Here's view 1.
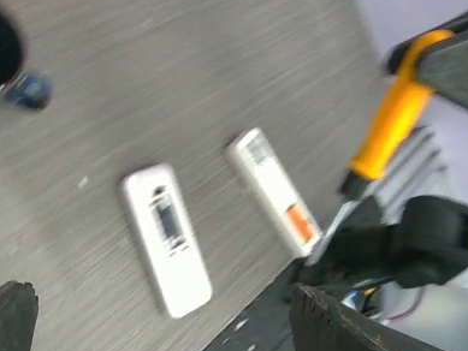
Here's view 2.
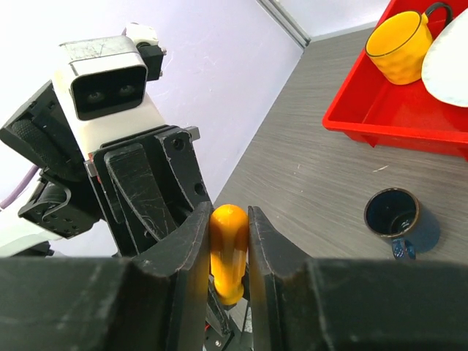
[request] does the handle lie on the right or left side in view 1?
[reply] left
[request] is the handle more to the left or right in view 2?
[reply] right
